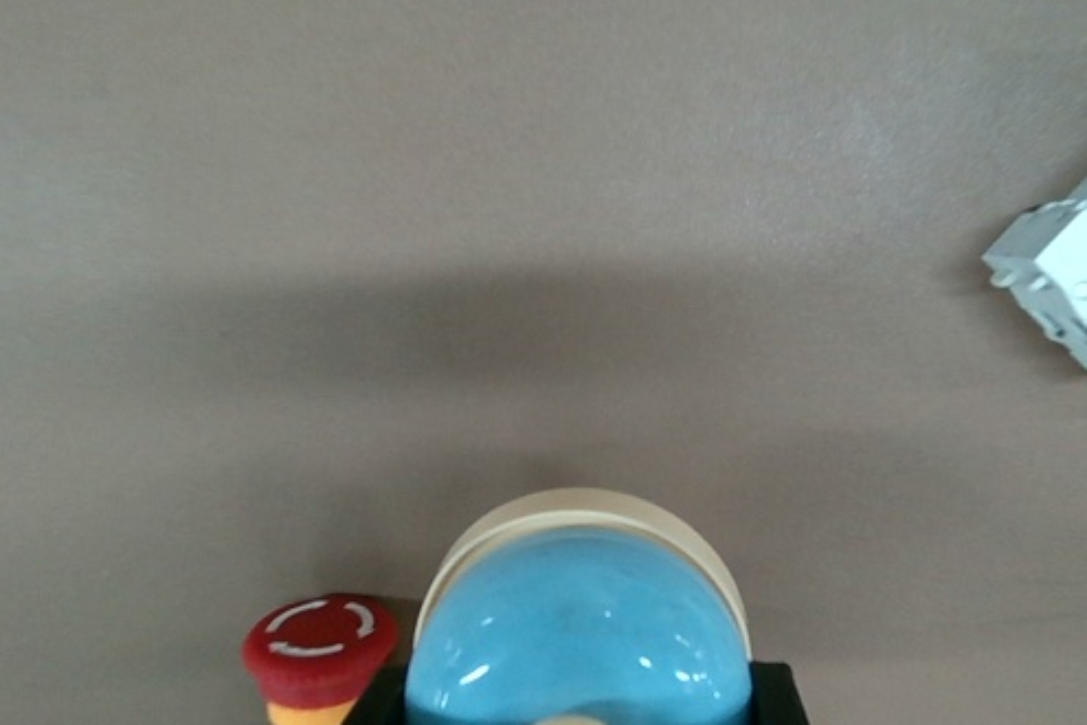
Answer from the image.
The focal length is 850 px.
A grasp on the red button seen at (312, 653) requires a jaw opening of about 3.7 centimeters.
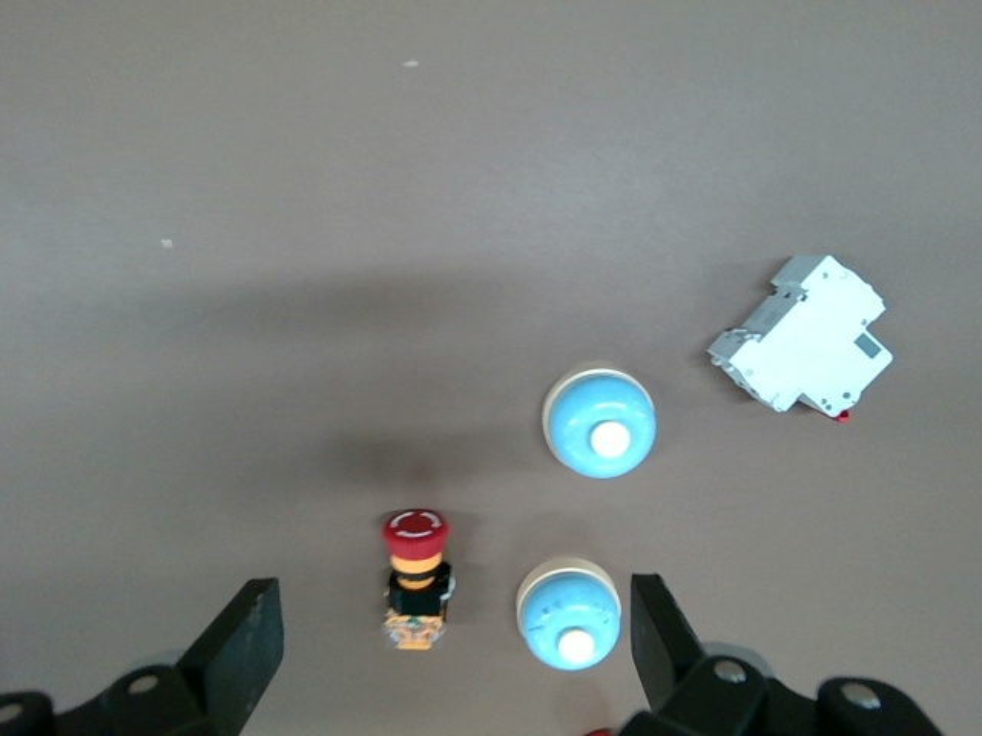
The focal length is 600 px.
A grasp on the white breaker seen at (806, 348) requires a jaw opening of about 7.9 centimeters.
